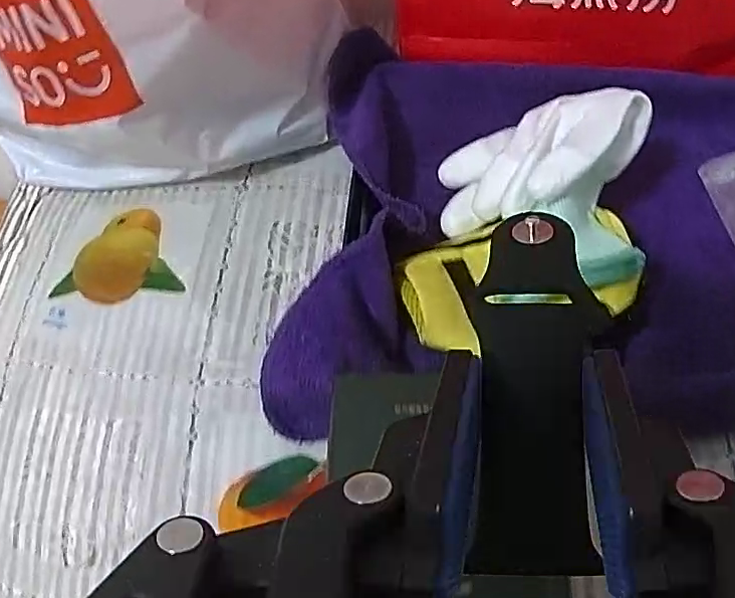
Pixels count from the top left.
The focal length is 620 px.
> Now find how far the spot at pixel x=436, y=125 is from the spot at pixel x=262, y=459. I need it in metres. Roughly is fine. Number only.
0.21
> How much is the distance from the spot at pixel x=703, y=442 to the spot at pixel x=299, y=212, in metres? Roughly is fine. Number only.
0.24
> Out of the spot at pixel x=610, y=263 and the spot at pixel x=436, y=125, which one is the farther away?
spot at pixel x=436, y=125
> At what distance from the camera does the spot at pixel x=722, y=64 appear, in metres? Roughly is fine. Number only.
0.32
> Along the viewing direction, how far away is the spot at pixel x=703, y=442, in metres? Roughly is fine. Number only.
0.24
